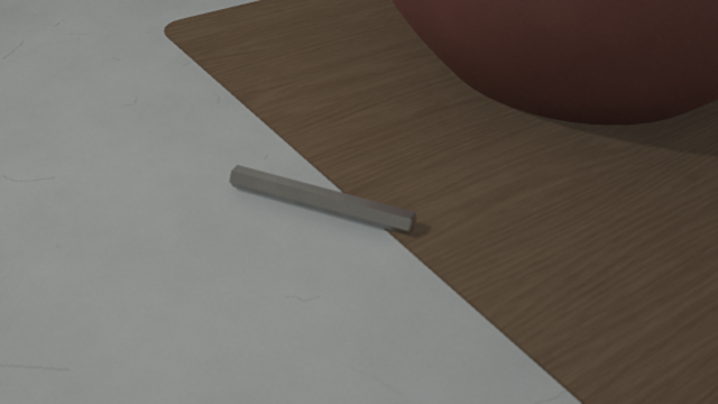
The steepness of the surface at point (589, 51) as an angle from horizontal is 62°.
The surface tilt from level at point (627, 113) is 47°.
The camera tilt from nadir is 53°.
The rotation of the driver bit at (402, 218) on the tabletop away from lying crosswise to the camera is 22°.
